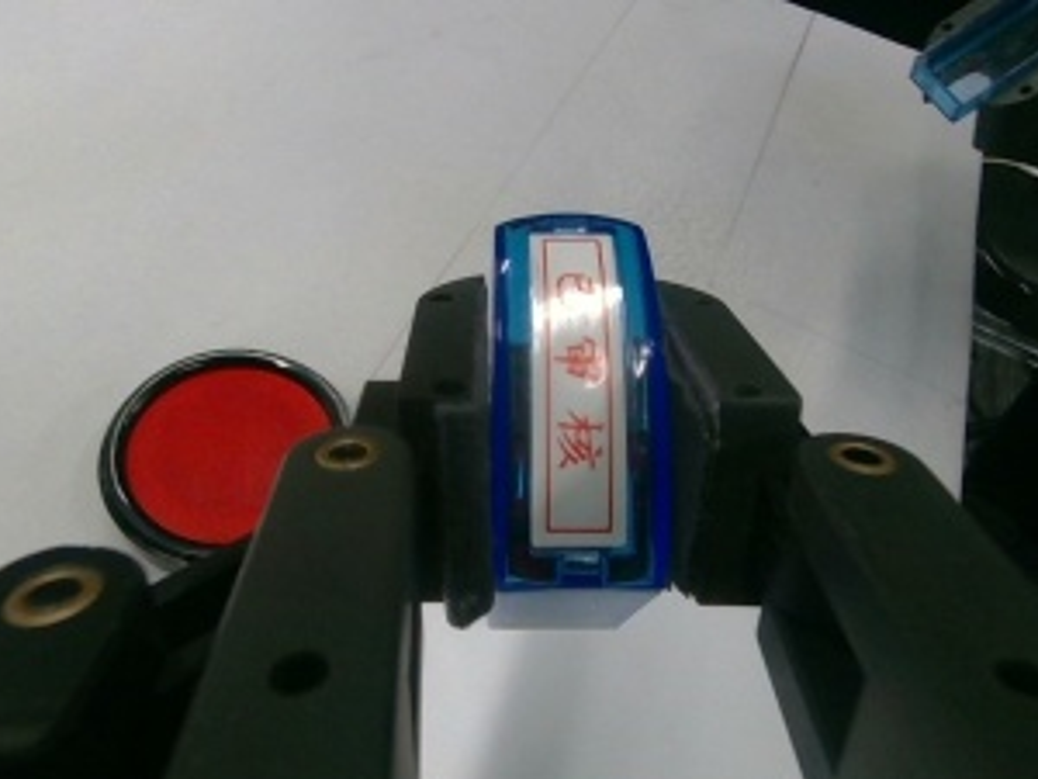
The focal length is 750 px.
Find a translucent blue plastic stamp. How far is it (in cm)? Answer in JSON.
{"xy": [579, 410], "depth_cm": 9.6}
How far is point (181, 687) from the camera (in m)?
0.066
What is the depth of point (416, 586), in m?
0.068
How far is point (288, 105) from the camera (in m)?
0.306
